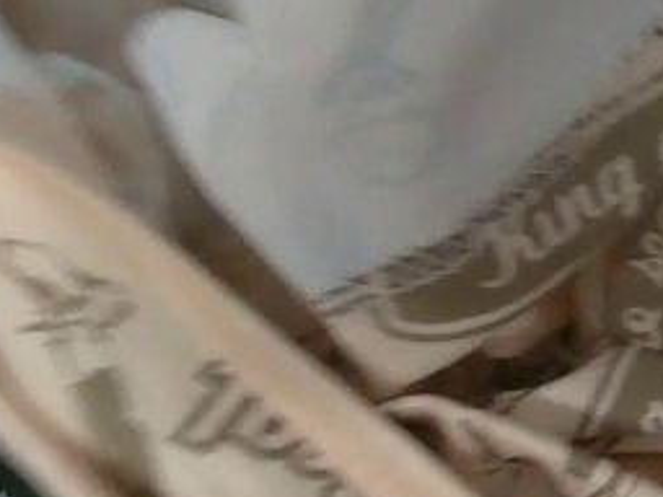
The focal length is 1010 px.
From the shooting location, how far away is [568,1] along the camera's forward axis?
13.2 centimetres

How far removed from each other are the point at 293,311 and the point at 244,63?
38mm

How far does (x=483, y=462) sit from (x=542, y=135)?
48 millimetres

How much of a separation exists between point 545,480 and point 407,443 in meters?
0.022

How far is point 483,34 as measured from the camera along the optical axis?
0.128m

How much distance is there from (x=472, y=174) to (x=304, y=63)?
1.01 inches

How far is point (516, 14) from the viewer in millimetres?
129

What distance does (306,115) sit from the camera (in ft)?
0.436

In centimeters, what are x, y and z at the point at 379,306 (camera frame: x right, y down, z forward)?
(0.7, 0.8, 14.0)

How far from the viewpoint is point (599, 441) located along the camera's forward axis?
0.141 metres

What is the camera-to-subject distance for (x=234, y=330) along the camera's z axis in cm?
14.5

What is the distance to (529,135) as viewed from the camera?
13.2 cm

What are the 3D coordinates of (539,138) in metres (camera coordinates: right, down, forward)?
(0.028, -0.015, 0.132)

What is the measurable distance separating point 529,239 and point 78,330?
67 mm

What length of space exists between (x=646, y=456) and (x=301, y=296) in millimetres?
55

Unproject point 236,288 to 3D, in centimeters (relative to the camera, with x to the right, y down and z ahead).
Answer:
(-1.4, 0.6, 15.8)

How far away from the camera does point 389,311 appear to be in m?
0.139

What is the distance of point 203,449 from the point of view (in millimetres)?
149
